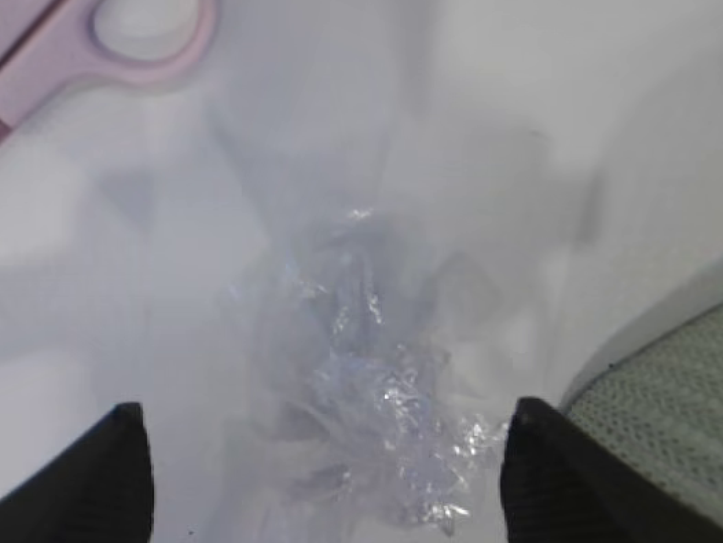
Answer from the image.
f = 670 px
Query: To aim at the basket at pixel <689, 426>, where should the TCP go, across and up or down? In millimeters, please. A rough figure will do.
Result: Just 97 millimetres to the right and 37 millimetres down.
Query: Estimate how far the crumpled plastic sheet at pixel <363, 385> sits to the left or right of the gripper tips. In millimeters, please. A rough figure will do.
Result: Something like 12 millimetres to the right.
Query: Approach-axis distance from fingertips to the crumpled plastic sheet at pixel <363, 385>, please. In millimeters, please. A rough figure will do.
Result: About 61 millimetres along the axis.
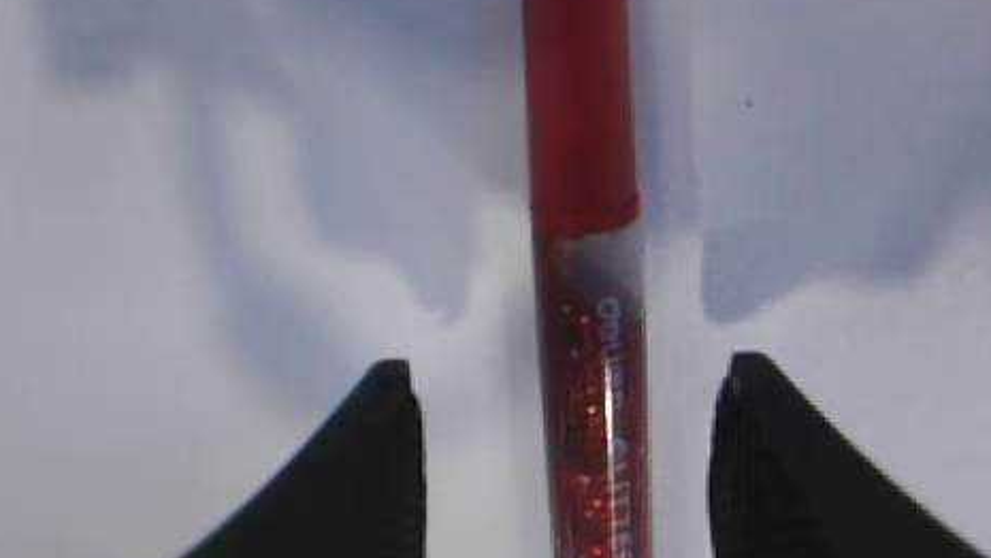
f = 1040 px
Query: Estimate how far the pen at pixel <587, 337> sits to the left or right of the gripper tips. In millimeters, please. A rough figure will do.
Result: Something like 3 millimetres to the right.
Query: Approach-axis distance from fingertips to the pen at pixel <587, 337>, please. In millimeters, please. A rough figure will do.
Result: About 12 millimetres along the axis.
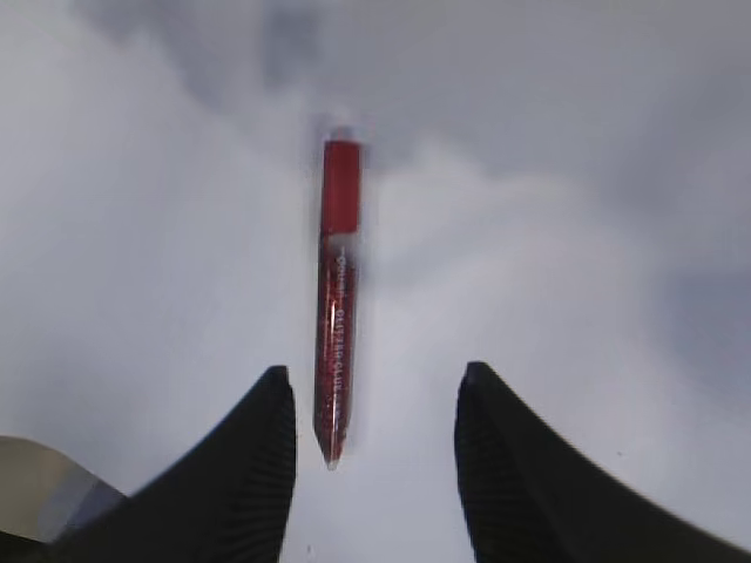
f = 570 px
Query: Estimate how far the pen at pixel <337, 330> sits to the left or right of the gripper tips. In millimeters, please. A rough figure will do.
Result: Something like 12 millimetres to the left.
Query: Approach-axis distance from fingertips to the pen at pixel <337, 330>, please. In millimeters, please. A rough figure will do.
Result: About 88 millimetres along the axis.
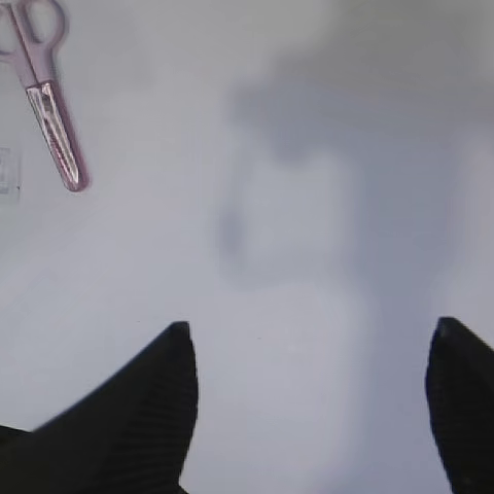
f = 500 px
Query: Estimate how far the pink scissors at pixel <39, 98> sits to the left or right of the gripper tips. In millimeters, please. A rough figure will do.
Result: Something like 164 millimetres to the left.
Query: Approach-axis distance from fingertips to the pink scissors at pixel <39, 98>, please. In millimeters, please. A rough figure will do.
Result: About 226 millimetres along the axis.
